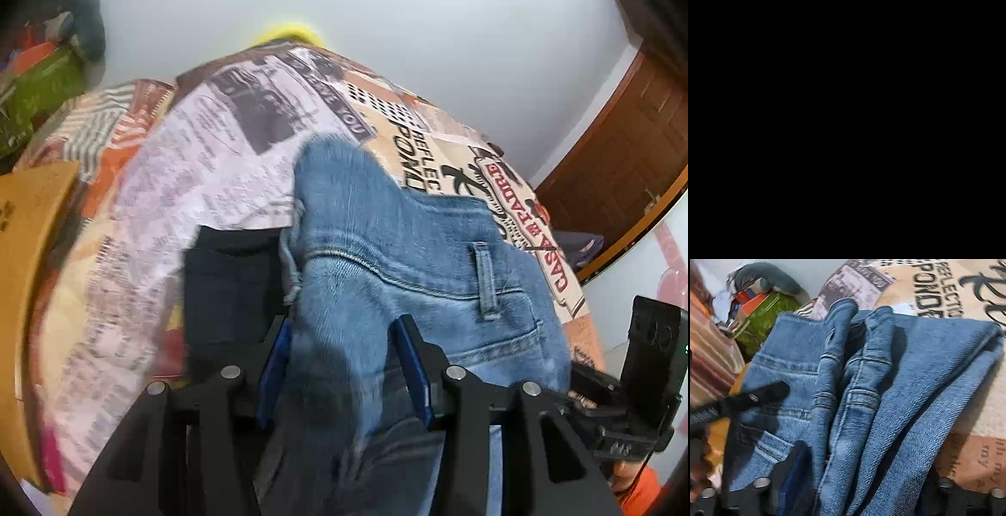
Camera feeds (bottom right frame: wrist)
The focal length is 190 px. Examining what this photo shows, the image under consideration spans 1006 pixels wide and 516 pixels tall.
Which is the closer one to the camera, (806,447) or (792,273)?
(806,447)

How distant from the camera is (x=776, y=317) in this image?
132.6 centimetres

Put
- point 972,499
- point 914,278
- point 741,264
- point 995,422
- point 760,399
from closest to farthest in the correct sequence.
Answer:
1. point 972,499
2. point 995,422
3. point 760,399
4. point 914,278
5. point 741,264

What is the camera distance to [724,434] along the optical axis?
1.787ft

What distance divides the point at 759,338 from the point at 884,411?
4.894ft

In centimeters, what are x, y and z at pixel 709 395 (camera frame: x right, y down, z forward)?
(-115.1, 4.5, 128.1)

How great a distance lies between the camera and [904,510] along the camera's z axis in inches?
3.00

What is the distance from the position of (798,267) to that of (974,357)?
59.41 inches

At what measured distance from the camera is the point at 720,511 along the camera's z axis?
5.6 centimetres

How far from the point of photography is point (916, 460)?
0.280ft

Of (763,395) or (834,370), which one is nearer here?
(834,370)

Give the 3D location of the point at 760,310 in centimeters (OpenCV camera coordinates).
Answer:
(-64.7, -58.3, 122.5)

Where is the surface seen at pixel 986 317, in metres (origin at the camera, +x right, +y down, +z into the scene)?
(0.160, -0.085, 0.168)

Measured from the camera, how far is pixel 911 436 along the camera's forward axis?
0.313 feet

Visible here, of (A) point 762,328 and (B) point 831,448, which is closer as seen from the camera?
(B) point 831,448

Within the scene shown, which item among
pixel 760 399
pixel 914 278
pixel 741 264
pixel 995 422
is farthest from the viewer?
pixel 741 264

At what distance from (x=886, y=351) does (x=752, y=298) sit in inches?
59.06

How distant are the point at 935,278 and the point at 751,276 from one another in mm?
1443

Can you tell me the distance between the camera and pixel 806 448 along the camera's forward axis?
0.106 m

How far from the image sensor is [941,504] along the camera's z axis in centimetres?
6.2

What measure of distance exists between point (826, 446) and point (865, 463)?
0.084ft

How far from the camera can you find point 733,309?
52.69 inches

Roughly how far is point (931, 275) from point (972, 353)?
0.246 meters
